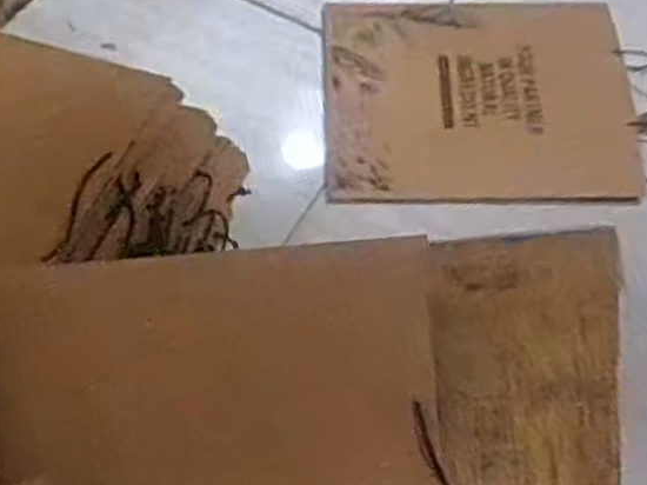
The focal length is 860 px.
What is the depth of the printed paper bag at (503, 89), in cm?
86.6
